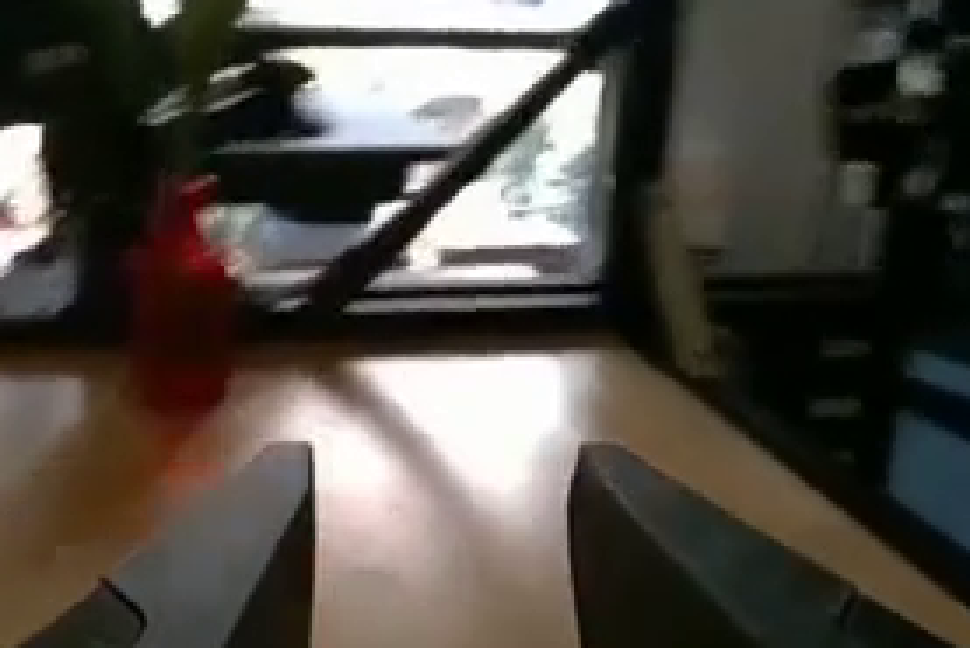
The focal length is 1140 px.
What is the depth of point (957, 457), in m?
2.692
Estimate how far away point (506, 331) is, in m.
0.811
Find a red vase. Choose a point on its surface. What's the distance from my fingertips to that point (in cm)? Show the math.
Where the fingertips would meet: at (451, 490), depth ≈ 11.0 cm
Red vase: at (180, 316), depth ≈ 66.2 cm
Forward = object depth - fingertip depth = 66.2 - 11.0 = 55.2 cm
Right of the fingertips ≈ -10.7 cm
Down from the fingertips ≈ -0.4 cm
Straight-line distance = sqrt(forward^2 + right^2 + down^2) = sqrt(55.2^2 + (-10.7)^2 + (-0.4)^2) = 56.2 cm
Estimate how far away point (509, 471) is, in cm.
58.4
